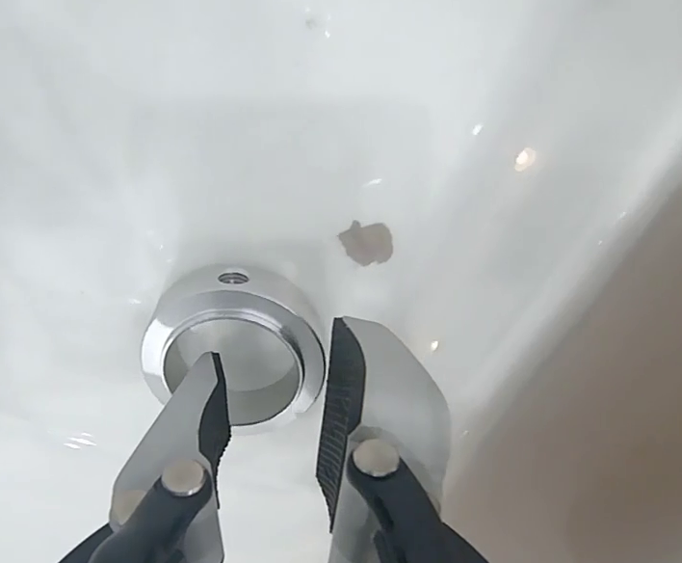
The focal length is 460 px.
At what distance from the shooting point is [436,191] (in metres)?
0.138

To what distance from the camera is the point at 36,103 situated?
0.115m

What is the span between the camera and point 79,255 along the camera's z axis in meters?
0.134

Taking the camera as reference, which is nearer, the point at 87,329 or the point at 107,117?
the point at 107,117

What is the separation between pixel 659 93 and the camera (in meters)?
0.129

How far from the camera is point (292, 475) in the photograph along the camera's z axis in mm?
178

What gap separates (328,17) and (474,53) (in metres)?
0.037

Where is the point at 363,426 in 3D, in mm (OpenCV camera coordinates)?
(4, 30, 91)

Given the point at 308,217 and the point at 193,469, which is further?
the point at 308,217

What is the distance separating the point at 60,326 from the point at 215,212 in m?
0.067

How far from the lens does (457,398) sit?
17.0cm

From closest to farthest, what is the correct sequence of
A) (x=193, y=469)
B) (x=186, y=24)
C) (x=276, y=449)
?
(x=193, y=469) < (x=186, y=24) < (x=276, y=449)

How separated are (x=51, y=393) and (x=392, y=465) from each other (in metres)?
0.137

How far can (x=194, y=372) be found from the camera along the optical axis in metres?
0.110

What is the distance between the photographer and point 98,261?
5.34 inches

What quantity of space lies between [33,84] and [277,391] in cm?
10.6

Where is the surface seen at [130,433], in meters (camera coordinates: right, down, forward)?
(-0.081, 0.059, 0.166)

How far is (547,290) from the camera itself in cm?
15.1

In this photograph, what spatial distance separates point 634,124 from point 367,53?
0.074 m

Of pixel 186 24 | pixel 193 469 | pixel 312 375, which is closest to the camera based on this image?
pixel 193 469

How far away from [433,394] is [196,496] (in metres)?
0.052

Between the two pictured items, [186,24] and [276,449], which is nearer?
[186,24]

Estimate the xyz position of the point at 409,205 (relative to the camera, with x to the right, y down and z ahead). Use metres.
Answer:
(0.019, -0.021, 0.139)
